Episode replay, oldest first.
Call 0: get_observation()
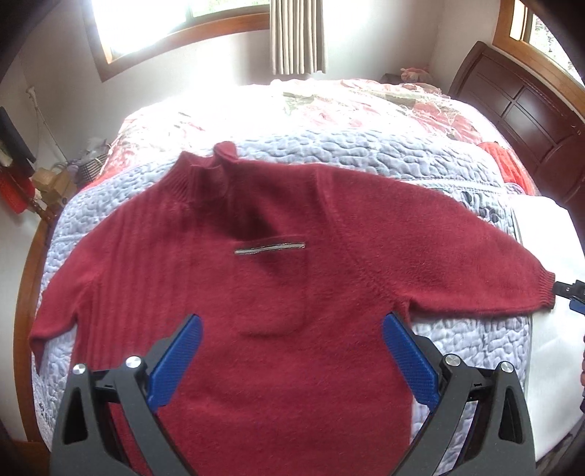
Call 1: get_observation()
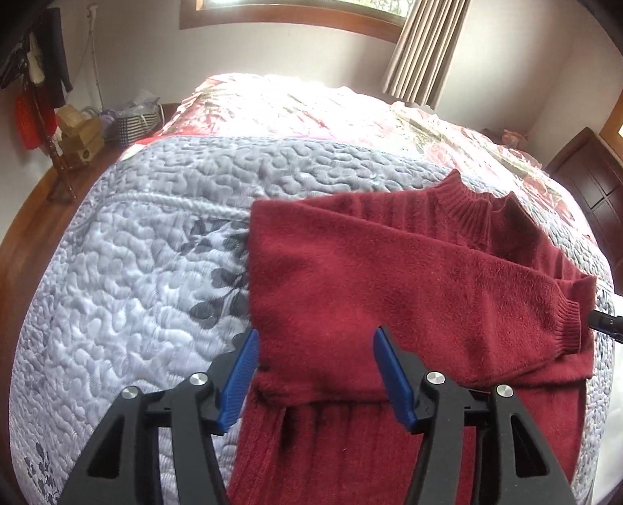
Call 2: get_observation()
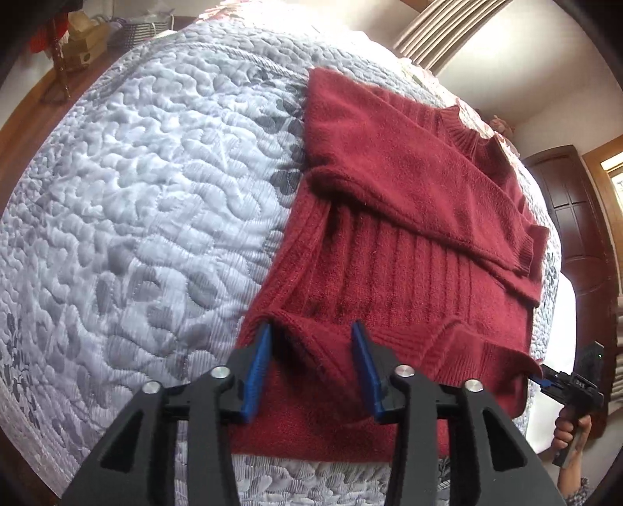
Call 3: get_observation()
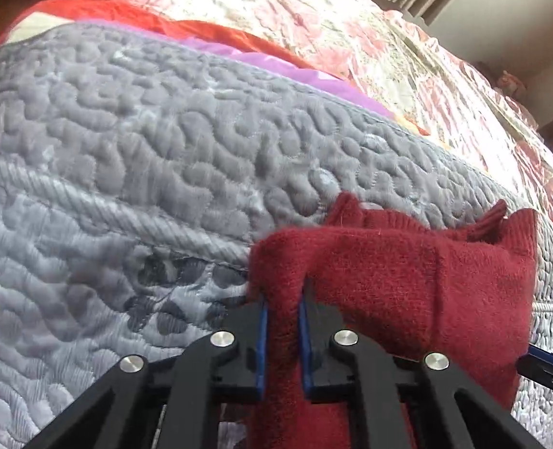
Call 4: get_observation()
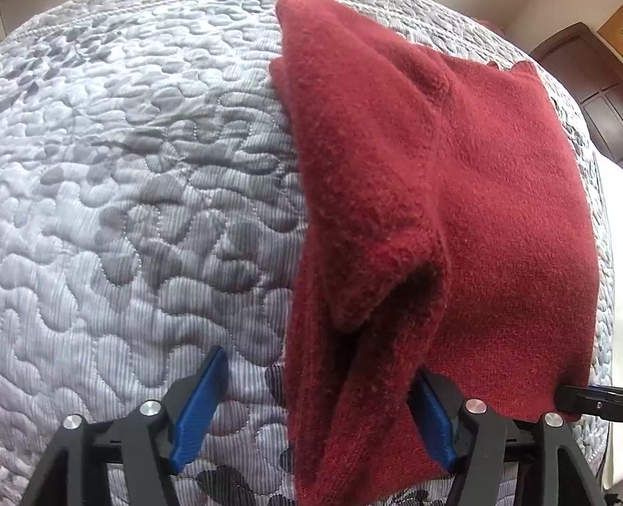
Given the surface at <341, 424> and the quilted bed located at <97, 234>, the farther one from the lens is the quilted bed located at <97, 234>.
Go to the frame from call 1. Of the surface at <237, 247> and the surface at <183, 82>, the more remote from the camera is the surface at <183, 82>.
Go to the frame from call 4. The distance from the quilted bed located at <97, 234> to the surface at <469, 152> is 191 millimetres.
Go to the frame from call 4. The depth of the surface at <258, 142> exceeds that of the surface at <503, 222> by 35 millimetres.
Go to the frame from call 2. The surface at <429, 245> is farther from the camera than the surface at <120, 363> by 122 millimetres.
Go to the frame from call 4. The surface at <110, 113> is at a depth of 143 millimetres.
